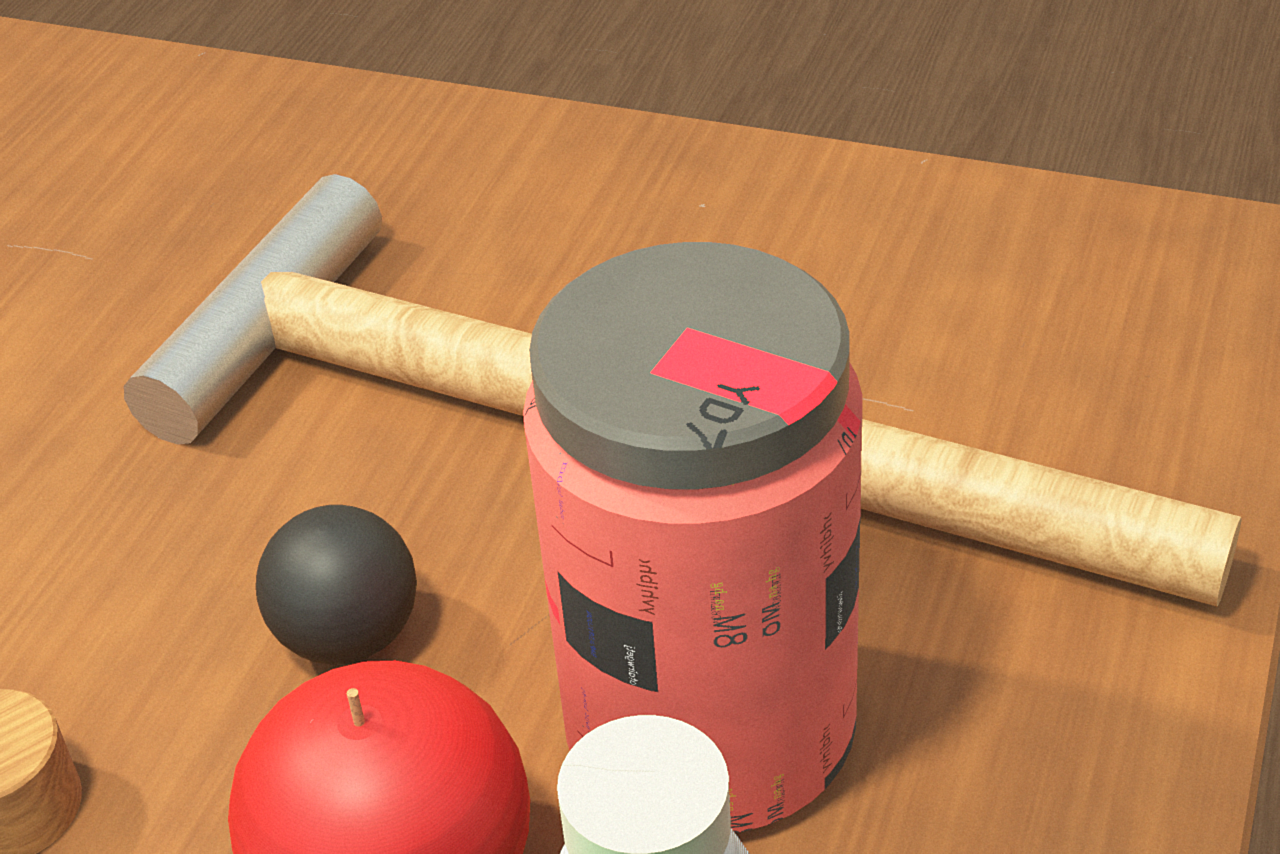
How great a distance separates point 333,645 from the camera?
0.52 metres

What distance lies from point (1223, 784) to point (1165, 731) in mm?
20

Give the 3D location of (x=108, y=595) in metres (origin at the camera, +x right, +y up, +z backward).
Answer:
(-0.151, -0.048, -0.569)

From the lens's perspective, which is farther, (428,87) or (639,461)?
(428,87)

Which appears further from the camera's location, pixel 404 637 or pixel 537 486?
pixel 404 637

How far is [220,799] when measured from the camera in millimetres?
513

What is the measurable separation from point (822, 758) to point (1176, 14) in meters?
1.98

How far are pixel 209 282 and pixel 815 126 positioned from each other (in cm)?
156.7

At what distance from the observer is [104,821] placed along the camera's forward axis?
51.0 cm

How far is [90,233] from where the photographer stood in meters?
0.70

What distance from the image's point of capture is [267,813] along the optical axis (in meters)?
0.44

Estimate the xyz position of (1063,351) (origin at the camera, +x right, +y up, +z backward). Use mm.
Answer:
(132, 23, -622)

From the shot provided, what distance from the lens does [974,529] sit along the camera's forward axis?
1.807 ft

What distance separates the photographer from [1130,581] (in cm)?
54.1

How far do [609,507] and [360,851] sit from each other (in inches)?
3.68

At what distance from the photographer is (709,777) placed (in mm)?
350

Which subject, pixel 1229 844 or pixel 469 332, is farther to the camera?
pixel 469 332
